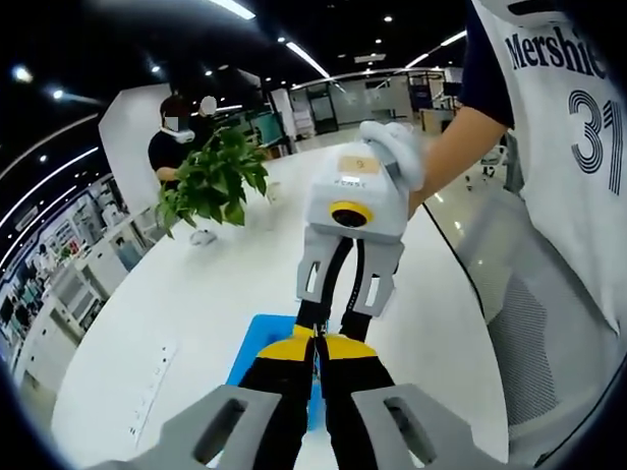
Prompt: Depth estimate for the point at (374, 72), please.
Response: approximately 464.5 centimeters

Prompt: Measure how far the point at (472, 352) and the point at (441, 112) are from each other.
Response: approximately 561.5 centimeters

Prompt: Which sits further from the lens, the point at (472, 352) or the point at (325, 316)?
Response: the point at (472, 352)

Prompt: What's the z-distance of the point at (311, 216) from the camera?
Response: approximately 15.7 centimeters

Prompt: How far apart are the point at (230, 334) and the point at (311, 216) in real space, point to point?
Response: approximately 32.7 centimeters

